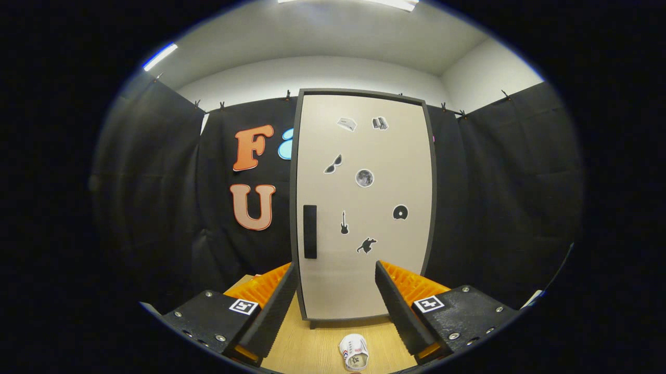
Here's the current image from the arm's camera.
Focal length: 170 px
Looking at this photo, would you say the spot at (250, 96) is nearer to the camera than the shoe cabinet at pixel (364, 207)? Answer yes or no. no
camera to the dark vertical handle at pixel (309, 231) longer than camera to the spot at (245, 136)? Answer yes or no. no
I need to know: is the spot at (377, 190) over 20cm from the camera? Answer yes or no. yes
